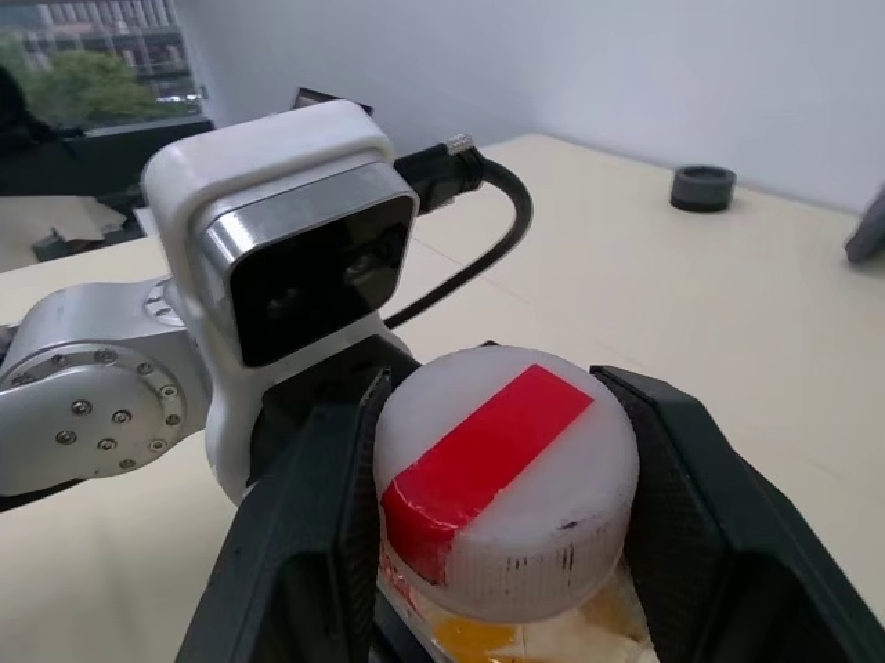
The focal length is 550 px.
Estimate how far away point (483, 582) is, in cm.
7.1
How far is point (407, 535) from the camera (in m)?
0.07
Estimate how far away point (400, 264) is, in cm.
12.7
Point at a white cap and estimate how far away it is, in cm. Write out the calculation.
Position in the image: (508, 459)
Opposite edges: (506, 347), (506, 622)
Size in pixels = 622 - 347 = 275 px
Physical size ≈ 3.9 cm
Distance from the camera = focal length · physical size / size in pixels = 550 · 3.9 / 275 = 7.8 cm
